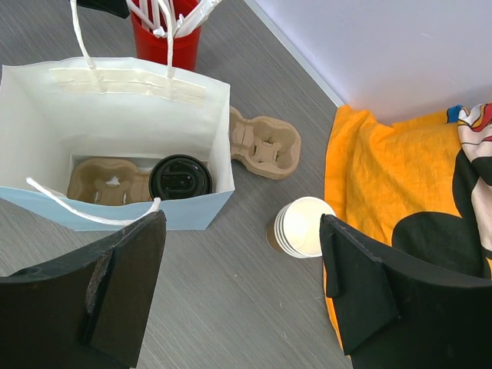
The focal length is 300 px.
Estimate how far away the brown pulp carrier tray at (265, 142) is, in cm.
55.9
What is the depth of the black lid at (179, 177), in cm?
41.3
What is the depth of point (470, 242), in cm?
40.7
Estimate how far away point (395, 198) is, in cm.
48.2
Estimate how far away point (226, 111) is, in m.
0.312
